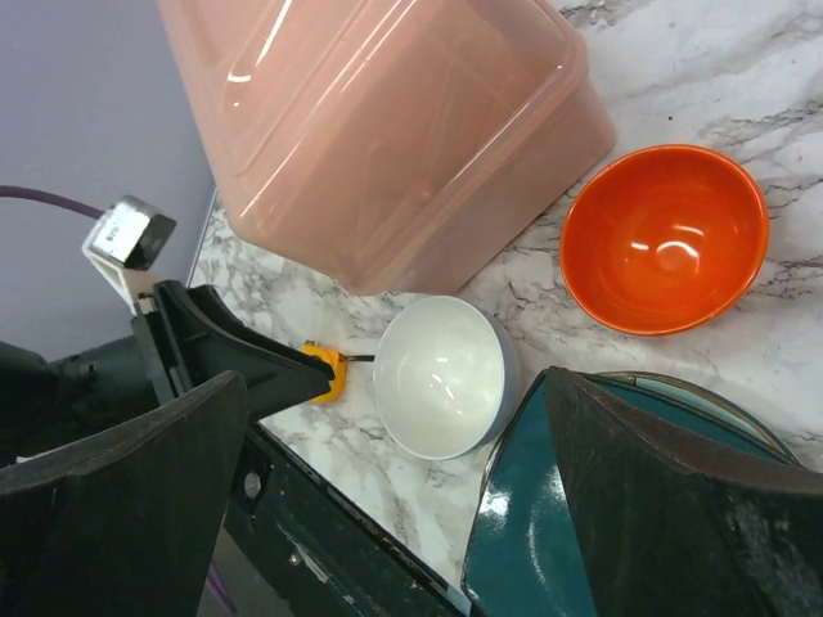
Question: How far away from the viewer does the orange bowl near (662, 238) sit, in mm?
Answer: 313 millimeters

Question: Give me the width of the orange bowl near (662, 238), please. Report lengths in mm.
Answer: 110 millimeters

